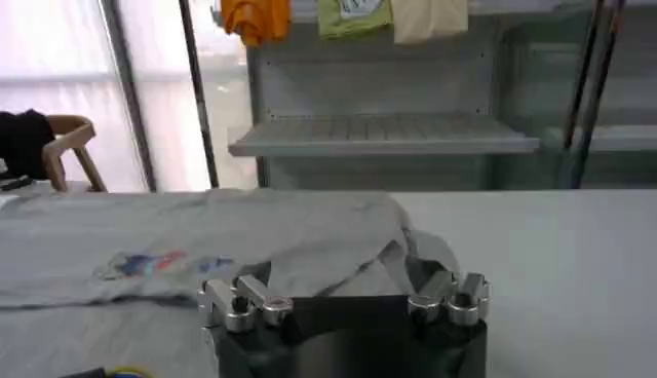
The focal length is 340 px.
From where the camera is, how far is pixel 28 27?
159.1cm

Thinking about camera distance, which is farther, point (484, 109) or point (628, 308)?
point (484, 109)

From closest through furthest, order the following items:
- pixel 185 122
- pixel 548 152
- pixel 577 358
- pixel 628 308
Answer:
1. pixel 577 358
2. pixel 628 308
3. pixel 548 152
4. pixel 185 122

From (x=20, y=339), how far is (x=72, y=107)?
1.914 meters

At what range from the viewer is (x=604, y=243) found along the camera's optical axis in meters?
0.334

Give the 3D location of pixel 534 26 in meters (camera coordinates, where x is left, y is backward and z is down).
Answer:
(-0.611, -1.018, -0.512)

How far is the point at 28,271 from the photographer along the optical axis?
12.73 inches

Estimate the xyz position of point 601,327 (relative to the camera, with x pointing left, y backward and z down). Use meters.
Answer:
(-0.189, -0.236, 0.092)

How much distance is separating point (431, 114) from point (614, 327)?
3.673 ft

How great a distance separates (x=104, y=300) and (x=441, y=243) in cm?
31.1

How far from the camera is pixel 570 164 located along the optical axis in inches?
33.96

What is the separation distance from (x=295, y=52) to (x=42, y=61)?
133.6 centimetres

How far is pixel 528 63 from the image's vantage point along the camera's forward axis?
107.9 cm

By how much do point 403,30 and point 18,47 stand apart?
188.6 centimetres

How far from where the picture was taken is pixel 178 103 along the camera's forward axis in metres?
1.616

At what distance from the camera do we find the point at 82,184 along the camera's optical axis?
1.544 meters

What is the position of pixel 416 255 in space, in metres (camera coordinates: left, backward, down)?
(-0.081, -0.330, 0.058)

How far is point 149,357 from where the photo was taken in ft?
0.740

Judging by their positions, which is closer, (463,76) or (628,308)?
(628,308)

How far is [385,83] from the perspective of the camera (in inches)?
50.30

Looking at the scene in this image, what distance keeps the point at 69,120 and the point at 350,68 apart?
1.320 meters

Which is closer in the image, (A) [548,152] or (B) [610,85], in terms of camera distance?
(A) [548,152]

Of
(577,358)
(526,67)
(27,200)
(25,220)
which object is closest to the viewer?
(577,358)
